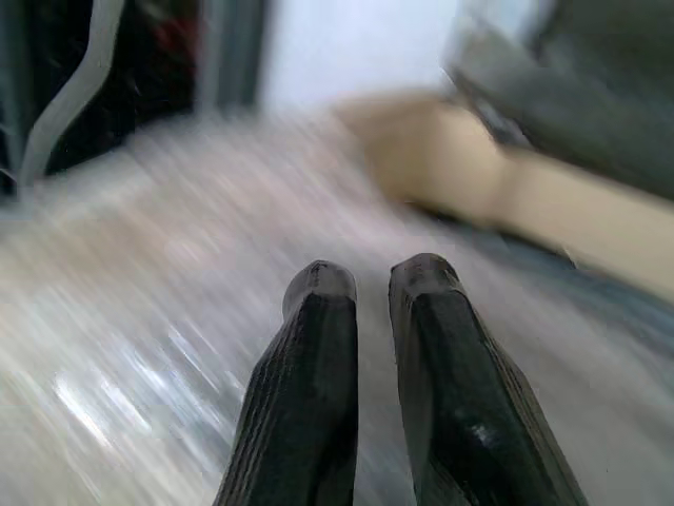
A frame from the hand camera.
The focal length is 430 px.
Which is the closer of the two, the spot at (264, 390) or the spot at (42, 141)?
the spot at (264, 390)
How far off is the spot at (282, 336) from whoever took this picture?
approx. 7.3 cm
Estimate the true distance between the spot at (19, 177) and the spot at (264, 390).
approx. 54.6 cm
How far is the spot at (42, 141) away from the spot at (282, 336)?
approx. 52.5 cm
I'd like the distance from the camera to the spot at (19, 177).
approx. 47.5 cm
